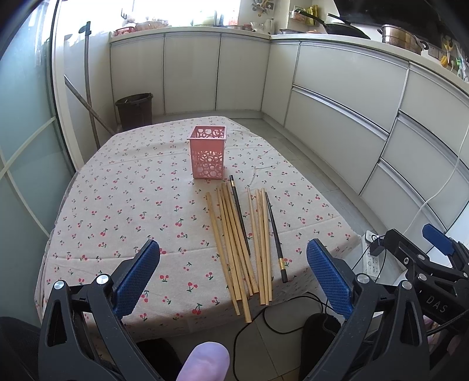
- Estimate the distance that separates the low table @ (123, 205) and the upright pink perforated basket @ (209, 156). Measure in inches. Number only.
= 8.2
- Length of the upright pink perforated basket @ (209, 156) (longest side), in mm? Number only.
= 125
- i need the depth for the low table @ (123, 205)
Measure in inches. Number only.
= 12.6
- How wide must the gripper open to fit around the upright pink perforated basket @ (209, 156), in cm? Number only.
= 7.0
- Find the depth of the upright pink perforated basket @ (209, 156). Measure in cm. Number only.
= 36.9
